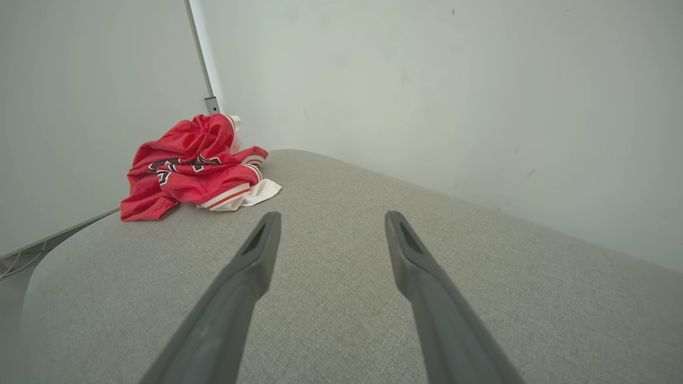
Compute the depth of the spot at (160, 40) in camera coordinates. [mm]
824mm
How far does the spot at (128, 371) lie from the point of view of this shot? [mm]
193mm
How much farther from the camera is the spot at (292, 183) than the spot at (541, 306)? [mm]
202mm
Between the spot at (258, 195) and the spot at (160, 40), what's the distance? [mm]
820mm
